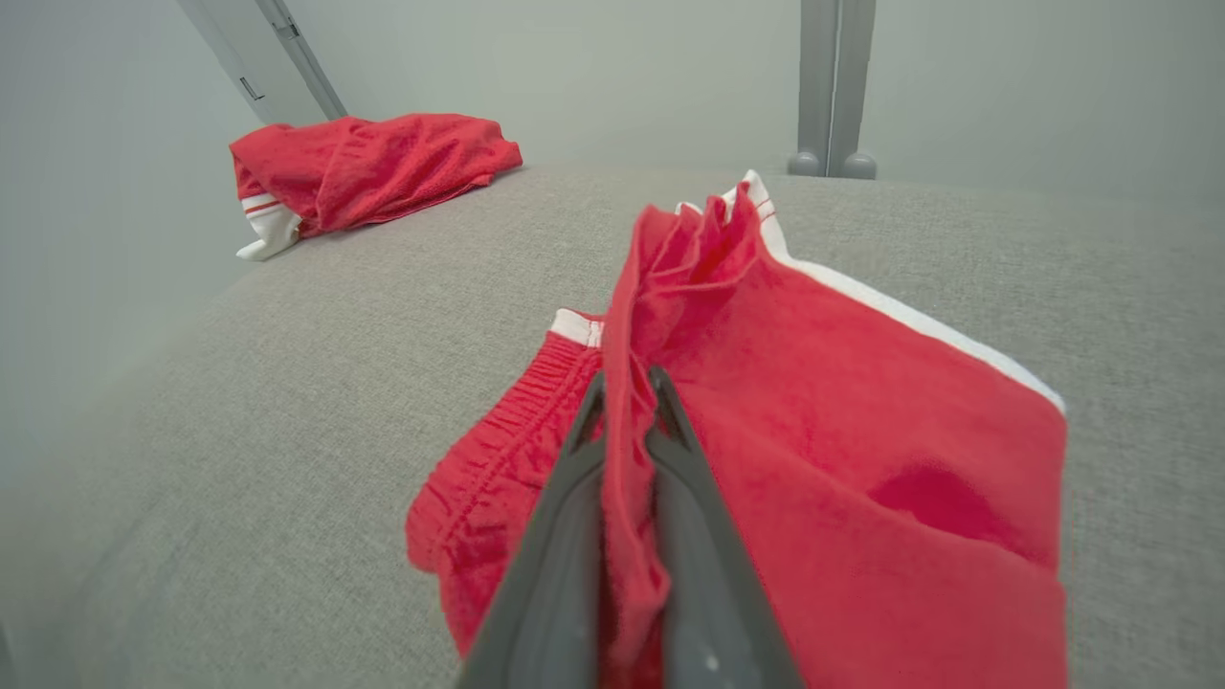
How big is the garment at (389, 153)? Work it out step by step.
Actual size: about 23.9 cm
Endpoints: (240, 200), (493, 122)
Size in pixels = sqrt((493 - 240)^2 + (200 - 122)^2) = 265 px
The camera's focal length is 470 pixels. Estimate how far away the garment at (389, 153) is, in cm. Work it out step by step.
Depth = focal length * actual size / size in pixels = 470 * 23.9 / 265 = 42.4 cm
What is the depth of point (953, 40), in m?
0.451
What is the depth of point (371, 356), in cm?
28.2
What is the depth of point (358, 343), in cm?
29.6
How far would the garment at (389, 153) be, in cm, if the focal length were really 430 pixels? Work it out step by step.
Depth = focal length * actual size / size in pixels = 430 * 23.9 / 265 = 38.8 cm
